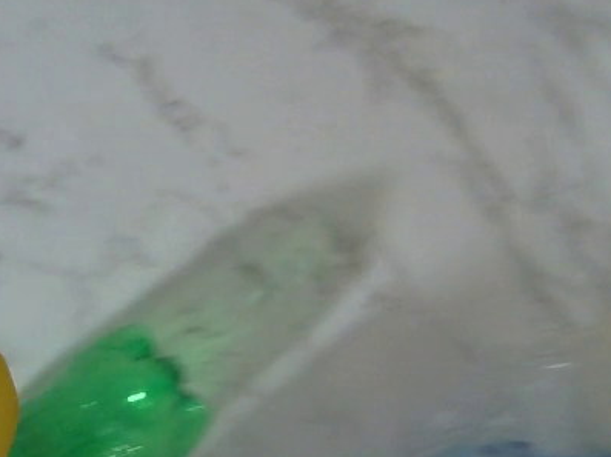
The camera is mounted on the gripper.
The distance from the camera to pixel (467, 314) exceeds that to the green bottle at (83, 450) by 14.8 cm.
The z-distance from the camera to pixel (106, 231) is 29.3 cm.
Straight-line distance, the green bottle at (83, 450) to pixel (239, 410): 9.5 cm.
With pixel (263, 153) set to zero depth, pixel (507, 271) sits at 5.1 cm.
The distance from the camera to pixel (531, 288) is 39.2 cm.
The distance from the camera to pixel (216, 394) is 29.7 cm.
